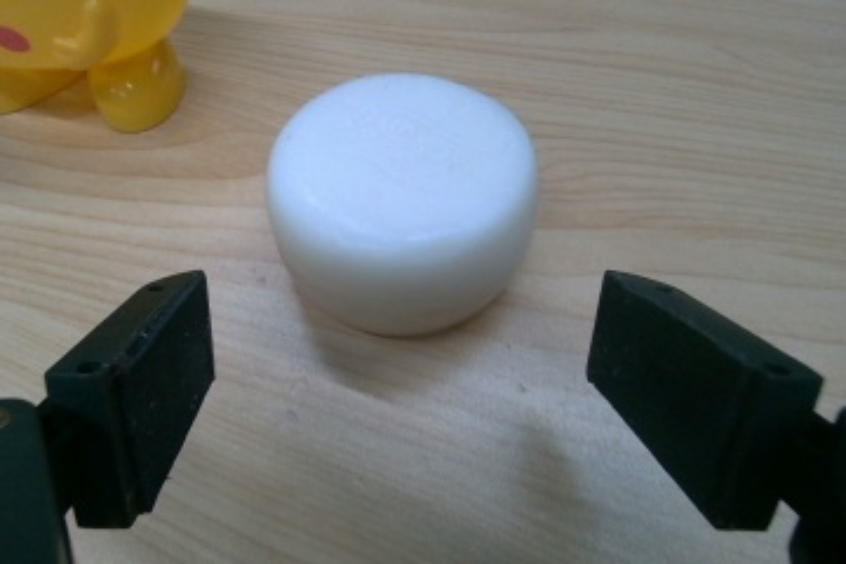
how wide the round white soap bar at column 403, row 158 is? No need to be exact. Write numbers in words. Six centimetres
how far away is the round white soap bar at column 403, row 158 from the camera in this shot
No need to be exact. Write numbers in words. Twelve centimetres
